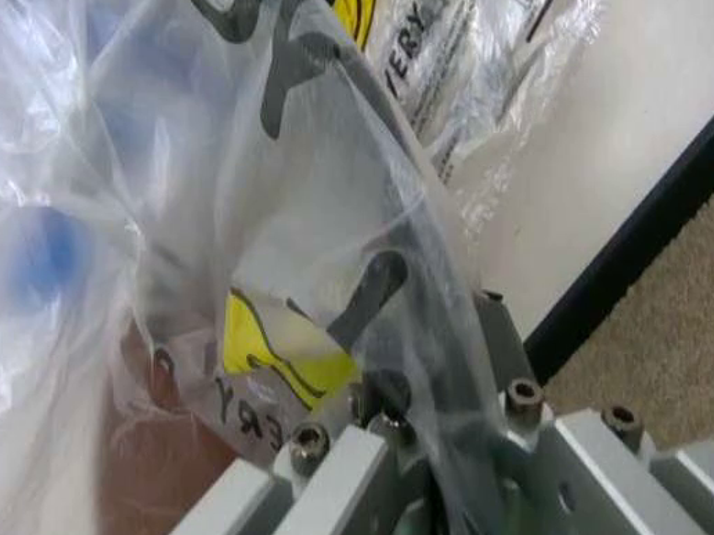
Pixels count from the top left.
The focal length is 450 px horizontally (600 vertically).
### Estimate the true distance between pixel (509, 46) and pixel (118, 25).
~276 mm

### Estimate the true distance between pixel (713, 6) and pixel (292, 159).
~401 mm

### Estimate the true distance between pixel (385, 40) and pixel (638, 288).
~312 mm

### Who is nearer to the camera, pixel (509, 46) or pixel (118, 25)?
pixel (118, 25)

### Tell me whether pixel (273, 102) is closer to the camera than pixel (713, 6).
yes

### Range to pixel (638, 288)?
~430 mm

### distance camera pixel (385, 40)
~318 mm

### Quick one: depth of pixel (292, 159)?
~105 mm

